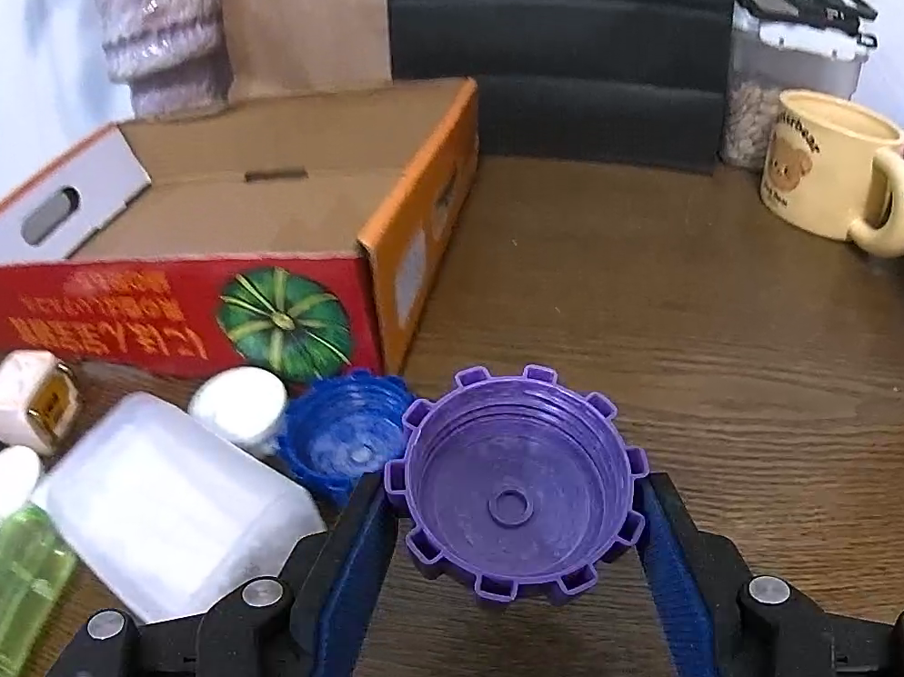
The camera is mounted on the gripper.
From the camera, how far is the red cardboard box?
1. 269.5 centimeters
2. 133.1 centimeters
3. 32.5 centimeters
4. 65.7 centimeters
3
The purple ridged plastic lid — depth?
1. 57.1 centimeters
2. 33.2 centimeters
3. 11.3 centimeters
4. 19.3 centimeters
3
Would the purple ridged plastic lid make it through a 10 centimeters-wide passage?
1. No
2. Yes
2
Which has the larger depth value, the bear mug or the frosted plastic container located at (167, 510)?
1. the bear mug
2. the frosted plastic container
1
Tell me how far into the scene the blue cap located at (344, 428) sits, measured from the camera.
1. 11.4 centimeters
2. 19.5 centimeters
2
